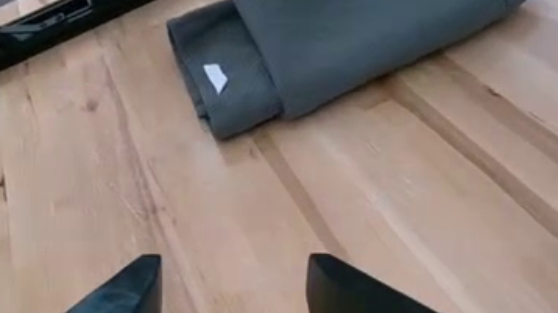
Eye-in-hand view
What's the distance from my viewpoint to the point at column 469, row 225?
0.343 m

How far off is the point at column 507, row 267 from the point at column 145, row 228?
0.244 m

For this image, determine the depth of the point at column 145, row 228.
0.381 m

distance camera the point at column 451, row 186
0.366 m

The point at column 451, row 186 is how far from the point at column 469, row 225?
0.033 m

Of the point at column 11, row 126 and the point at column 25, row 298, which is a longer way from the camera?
the point at column 11, row 126

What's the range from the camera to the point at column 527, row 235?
0.332 m

